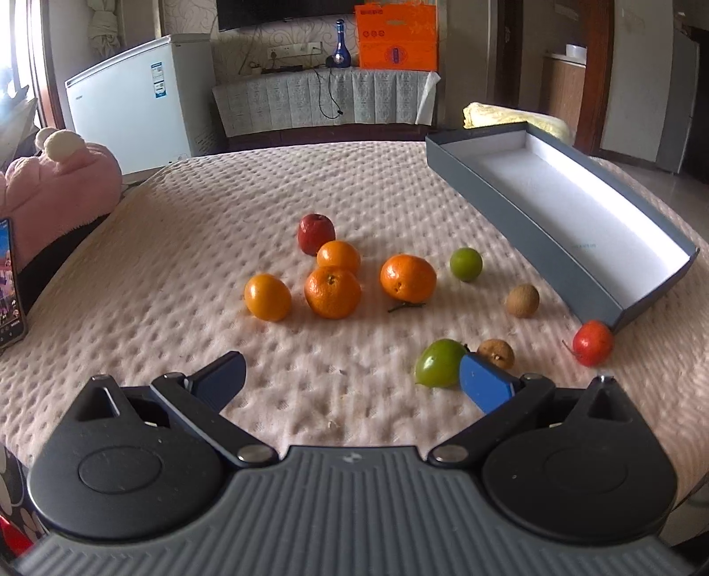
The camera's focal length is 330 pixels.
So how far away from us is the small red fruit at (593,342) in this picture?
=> 6.6 inches.
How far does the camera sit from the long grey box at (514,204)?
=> 10.3 inches.
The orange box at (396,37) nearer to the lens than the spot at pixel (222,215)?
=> No.
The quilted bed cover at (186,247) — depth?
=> 12.4 inches.
